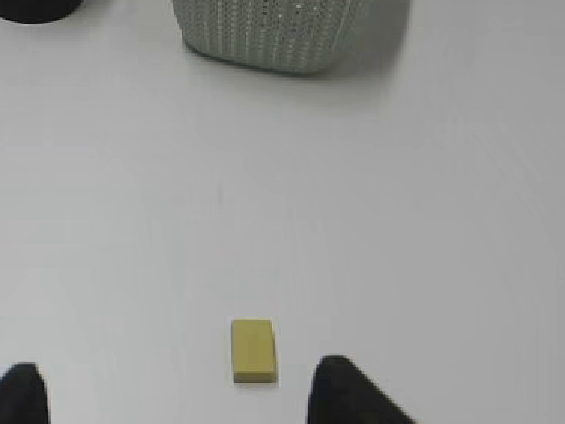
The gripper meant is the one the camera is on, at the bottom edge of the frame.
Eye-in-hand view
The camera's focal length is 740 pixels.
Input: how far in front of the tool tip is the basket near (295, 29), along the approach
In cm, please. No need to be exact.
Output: 41
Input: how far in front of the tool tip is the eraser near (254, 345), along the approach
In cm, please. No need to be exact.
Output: 22
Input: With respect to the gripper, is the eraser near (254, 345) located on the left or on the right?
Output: right
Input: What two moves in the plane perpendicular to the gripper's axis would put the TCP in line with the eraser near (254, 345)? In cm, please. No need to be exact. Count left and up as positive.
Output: [-4, -12]
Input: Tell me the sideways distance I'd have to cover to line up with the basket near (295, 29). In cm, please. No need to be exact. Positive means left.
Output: -8
